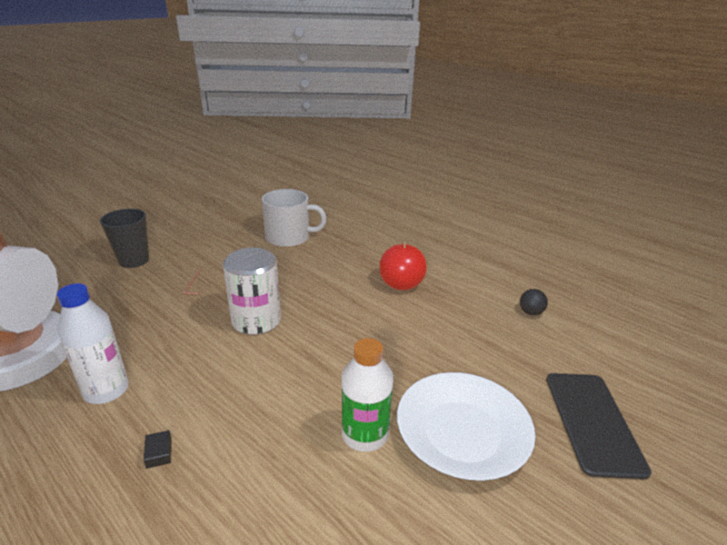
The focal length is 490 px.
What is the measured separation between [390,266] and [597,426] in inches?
14.53

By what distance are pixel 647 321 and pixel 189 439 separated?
692 mm

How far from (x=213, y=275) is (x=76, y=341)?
31.9 cm

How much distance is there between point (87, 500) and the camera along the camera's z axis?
496 mm

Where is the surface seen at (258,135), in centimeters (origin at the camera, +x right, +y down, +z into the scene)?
(-33.2, -43.3, 155.5)

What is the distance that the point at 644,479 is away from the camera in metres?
0.531

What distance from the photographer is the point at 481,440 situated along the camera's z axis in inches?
22.29

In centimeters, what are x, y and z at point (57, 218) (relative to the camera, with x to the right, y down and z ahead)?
(-64.0, -11.3, 102.9)

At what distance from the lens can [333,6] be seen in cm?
158.2

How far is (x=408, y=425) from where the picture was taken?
1.863 ft

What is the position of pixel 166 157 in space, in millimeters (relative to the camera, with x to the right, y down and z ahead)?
(-545, -319, 1362)

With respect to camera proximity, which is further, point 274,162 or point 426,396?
point 274,162

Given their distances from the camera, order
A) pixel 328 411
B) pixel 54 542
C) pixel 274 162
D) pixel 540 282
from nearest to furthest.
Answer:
pixel 54 542 → pixel 328 411 → pixel 540 282 → pixel 274 162

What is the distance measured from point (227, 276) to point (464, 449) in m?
0.379

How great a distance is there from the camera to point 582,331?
2.463 feet

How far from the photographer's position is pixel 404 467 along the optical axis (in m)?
0.539

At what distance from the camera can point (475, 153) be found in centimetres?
146.3

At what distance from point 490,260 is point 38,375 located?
2.415ft

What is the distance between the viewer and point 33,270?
609 mm

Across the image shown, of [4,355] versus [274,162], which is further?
[274,162]

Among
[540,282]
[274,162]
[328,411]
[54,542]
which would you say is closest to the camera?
[54,542]

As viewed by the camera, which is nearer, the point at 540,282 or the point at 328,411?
the point at 328,411

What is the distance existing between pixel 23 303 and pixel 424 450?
0.511m
